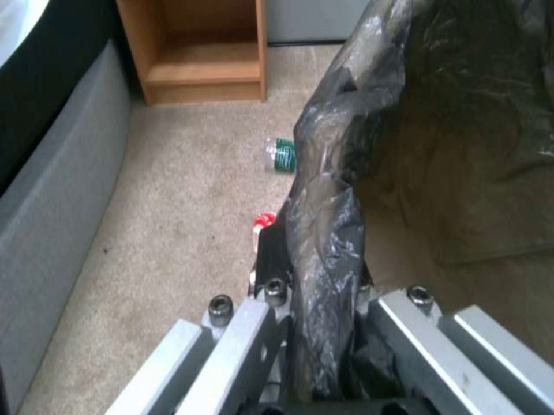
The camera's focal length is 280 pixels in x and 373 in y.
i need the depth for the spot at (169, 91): 0.968 metres.
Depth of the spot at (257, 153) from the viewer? 0.838 metres.
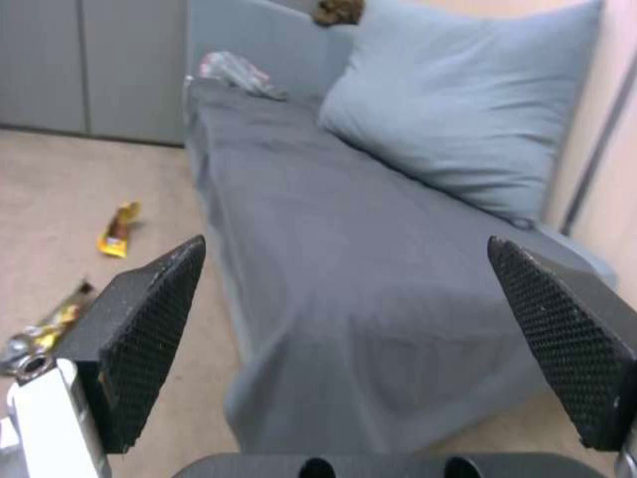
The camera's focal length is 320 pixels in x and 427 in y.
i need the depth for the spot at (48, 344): 0.594 metres.
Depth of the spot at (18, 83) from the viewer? 1.356 metres.
